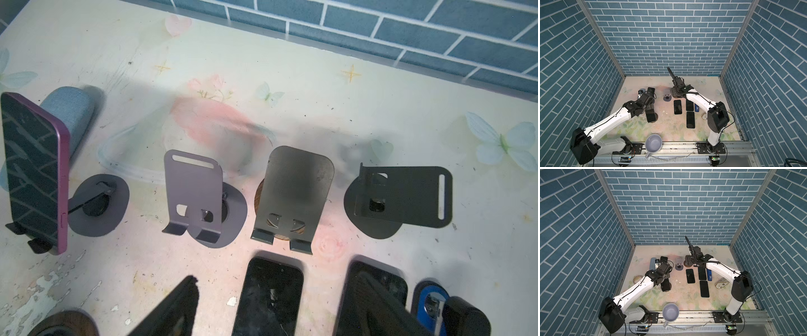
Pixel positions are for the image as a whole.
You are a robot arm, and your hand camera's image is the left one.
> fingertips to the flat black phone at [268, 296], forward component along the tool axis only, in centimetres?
8.4 centimetres.
